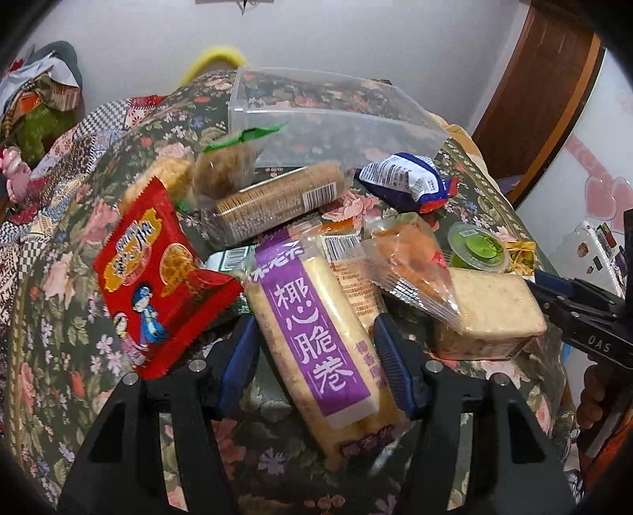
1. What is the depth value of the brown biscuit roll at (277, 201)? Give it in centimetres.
16.8 centimetres
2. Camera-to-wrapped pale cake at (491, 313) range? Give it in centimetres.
11.4 centimetres
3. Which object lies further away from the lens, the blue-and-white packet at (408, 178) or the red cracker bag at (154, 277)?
the blue-and-white packet
